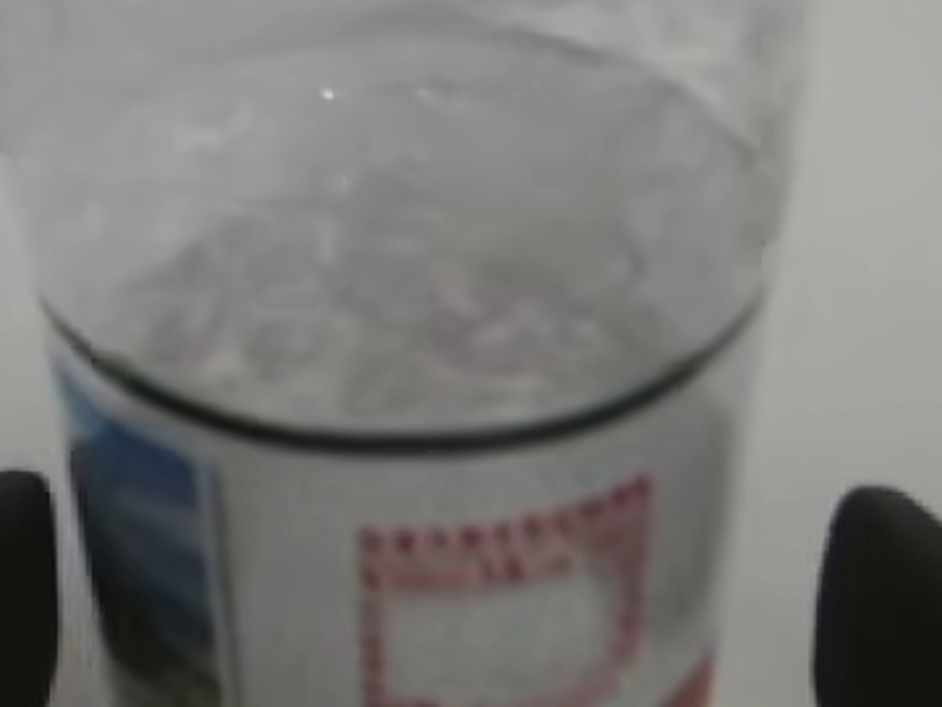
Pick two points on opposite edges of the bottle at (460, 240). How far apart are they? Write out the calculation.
Physical span ≈ 18.4 cm
Endpoints: (30, 240), (770, 240)
Span in pixels = 770 − 30 = 740 px
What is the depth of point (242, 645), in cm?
9.1
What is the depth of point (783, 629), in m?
0.216
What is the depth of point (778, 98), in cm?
40.0
